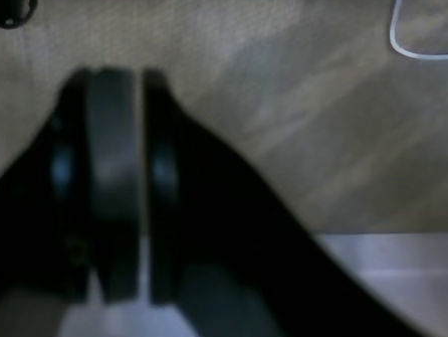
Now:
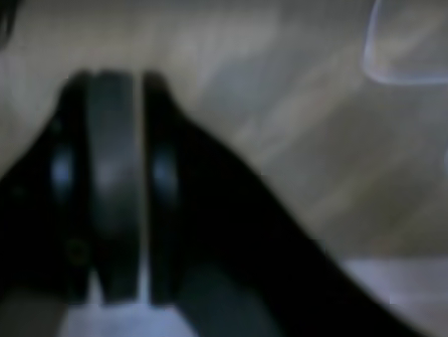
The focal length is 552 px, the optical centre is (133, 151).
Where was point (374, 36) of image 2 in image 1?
[399, 17]
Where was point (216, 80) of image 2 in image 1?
[238, 57]
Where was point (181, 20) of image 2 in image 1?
out of view
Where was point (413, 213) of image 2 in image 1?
[430, 190]
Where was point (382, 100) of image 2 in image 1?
[405, 77]
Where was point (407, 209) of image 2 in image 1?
[425, 186]
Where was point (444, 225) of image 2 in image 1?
out of view
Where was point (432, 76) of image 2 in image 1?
out of view
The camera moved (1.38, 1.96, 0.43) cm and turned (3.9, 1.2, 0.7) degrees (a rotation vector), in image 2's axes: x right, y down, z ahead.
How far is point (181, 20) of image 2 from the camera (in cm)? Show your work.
Same point in image 1: out of view, so can't triangulate
Estimated depth ≈ 77.9 cm
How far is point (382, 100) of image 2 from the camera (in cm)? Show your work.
Same point in image 1: (405, 77)
Lens distortion: small
Corrected for the turn = (405, 77) rotated by (-3.9, -1.2, -0.7) degrees = (388, 112)
Disparity in y = 112 - 100 = 12 px
Pixels from centre = 112 - 151 = -39 px
Depth = (focal length * move down - pixels from centre * move ahead) / disparity = (552 * 1.96 - (-39) * 0.43) / 12 = (1081.92 - (-16.77)) / 12 = 1098.69 / 12 = 91.6 cm
